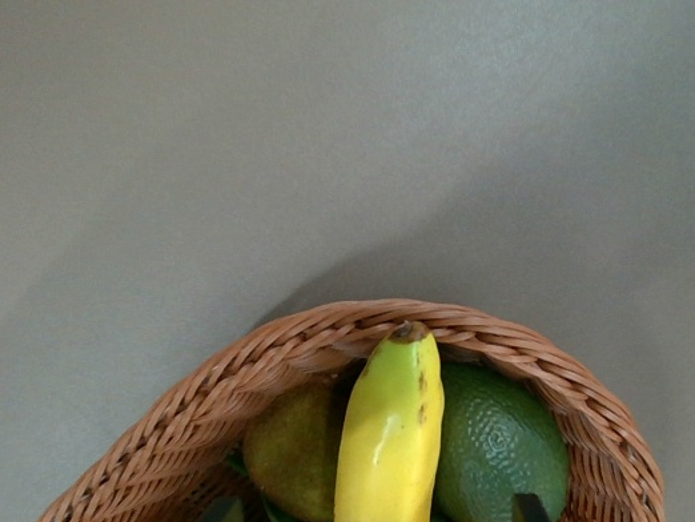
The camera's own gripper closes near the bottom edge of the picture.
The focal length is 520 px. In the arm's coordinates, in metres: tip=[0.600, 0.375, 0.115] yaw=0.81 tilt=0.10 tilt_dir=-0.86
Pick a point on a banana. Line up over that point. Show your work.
Banana: pixel (388, 505)
Where the gripper would land: (383, 466)
Gap right in the picture ≈ 0.001 m
Gap up in the picture ≈ -0.016 m
Picture right, in the arm's axes = (cos(yaw), sin(yaw)) = (cos(0.81), sin(0.81)) = (0.689, 0.724)
Picture up, in the arm's axes = (-sin(yaw), cos(yaw)) = (-0.724, 0.689)
Move = gap right × picture right + gap up × picture up = 0.001 × (0.689, 0.724) + (-0.016) × (-0.724, 0.689) = (0.012, -0.010) m
New position = tip + move = (0.600, 0.375) + (0.012, -0.010) = (0.612, 0.365) m
Distance to move = √(0.012² + (-0.010)²) = 0.016 m
Lined up before moving (within 0.02 m)? 0.016 < 0.02, so yes
